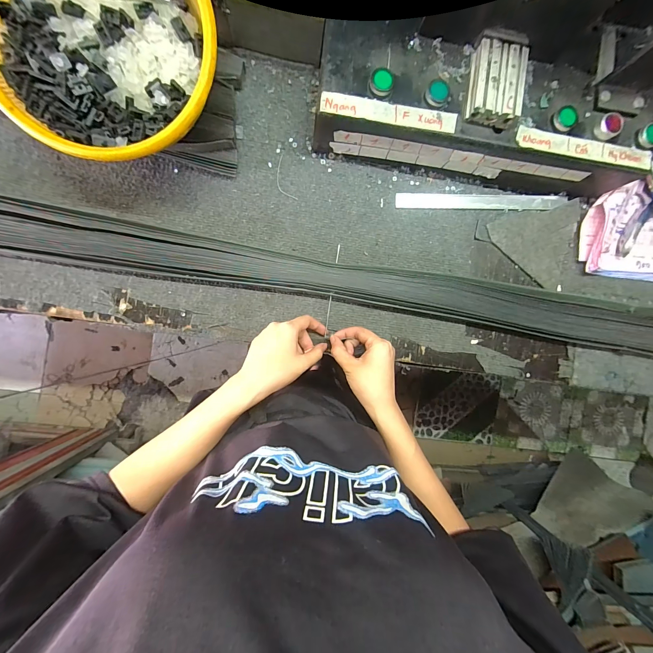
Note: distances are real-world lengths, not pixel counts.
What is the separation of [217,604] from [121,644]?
40 millimetres

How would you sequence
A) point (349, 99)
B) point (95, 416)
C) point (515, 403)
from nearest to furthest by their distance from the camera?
1. point (349, 99)
2. point (95, 416)
3. point (515, 403)

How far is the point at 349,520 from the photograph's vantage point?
0.707 ft

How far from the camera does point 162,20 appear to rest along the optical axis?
331mm

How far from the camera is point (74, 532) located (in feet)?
0.82

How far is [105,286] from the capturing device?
1.361ft

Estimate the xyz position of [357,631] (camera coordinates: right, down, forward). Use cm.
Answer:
(1.6, 15.8, 15.6)

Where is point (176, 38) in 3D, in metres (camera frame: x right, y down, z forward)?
(-0.167, -0.322, 0.337)

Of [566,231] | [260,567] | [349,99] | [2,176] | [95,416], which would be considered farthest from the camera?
[95,416]

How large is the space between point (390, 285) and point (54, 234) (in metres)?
0.45

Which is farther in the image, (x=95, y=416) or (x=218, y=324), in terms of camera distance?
(x=95, y=416)

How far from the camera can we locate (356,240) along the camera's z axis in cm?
44.8

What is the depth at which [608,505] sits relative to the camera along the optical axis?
1113mm

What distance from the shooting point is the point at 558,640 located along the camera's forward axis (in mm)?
232

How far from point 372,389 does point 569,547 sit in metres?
0.84

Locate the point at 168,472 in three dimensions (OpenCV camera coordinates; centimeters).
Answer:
(-16.3, 15.1, 31.2)

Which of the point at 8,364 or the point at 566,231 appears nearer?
the point at 566,231

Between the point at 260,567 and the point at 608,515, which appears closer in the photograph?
the point at 260,567

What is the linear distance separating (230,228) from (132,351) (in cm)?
125.9

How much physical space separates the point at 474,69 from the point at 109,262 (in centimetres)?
52.5

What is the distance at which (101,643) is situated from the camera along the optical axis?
133 millimetres

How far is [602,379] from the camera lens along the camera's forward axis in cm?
50.3

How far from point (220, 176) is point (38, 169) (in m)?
0.24
